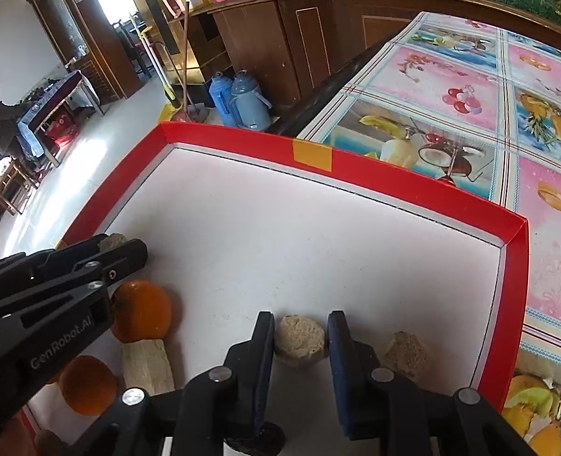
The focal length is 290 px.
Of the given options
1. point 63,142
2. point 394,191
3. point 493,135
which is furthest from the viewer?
point 63,142

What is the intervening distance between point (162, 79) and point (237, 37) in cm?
94.8

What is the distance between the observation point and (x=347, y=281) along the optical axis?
0.134m

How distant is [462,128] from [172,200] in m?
0.233

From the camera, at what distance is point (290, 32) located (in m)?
1.108

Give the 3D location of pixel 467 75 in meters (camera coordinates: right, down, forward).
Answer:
(0.204, -0.177, 0.238)

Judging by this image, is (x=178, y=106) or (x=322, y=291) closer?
(x=322, y=291)

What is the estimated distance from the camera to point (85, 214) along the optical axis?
17.5 centimetres

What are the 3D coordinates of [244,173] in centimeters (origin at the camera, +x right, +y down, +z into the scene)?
(-2.4, -3.6, 18.9)

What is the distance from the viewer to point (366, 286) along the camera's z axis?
0.130 m

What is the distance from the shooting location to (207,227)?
170 millimetres

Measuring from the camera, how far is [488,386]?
8.1 cm

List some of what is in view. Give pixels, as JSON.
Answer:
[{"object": "dark wrinkled fruit", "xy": [258, 443]}, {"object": "floral cloth", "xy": [559, 127]}]

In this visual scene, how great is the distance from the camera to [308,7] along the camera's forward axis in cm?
100.7

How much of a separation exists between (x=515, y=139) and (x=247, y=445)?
0.277 m

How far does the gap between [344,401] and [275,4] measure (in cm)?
138.5

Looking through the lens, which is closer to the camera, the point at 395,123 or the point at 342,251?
the point at 342,251

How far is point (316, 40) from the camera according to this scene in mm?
1149
